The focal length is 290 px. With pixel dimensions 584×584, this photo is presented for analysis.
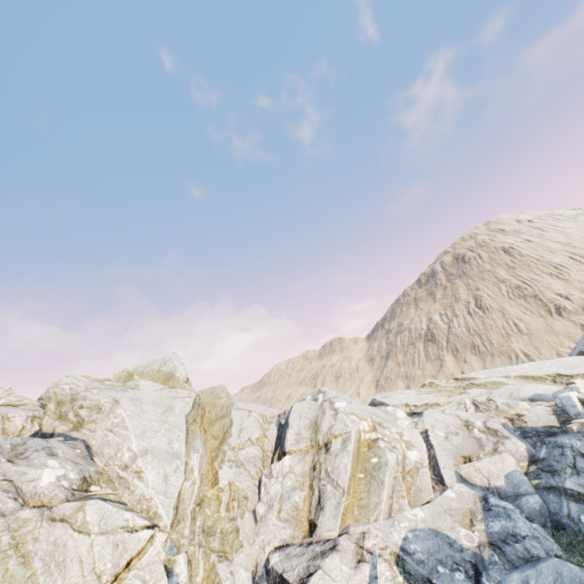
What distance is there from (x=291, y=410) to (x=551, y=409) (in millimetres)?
14407

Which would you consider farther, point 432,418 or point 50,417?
point 432,418

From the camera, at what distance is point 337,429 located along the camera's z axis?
46.2 feet

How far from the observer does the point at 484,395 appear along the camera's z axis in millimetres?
23797

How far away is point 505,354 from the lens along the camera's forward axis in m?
54.5

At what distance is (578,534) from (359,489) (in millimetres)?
7045

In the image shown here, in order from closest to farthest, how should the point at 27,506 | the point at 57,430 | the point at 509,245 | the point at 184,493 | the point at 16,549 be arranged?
the point at 16,549
the point at 27,506
the point at 184,493
the point at 57,430
the point at 509,245

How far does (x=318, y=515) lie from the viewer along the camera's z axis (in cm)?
1101

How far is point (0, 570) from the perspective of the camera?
789 centimetres

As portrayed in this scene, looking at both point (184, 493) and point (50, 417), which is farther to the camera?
point (50, 417)

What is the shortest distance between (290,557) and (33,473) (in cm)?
917

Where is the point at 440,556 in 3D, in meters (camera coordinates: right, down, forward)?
(4.47, 7.97, 8.80)

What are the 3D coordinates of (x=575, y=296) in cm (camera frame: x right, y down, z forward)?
(5303, 77, 5466)

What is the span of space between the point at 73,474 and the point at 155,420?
3.53 m

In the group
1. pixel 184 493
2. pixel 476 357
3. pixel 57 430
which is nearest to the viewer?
pixel 184 493

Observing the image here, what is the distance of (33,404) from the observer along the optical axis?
14.1 m

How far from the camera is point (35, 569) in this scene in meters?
8.12

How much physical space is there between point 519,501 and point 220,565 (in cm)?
1156

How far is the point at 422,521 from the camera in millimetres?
9875

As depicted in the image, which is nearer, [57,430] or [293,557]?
[293,557]

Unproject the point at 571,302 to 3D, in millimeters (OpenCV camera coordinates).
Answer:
(51692, 1940, 53969)

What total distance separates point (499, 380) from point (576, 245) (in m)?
65.7

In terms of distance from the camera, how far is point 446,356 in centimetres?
6562
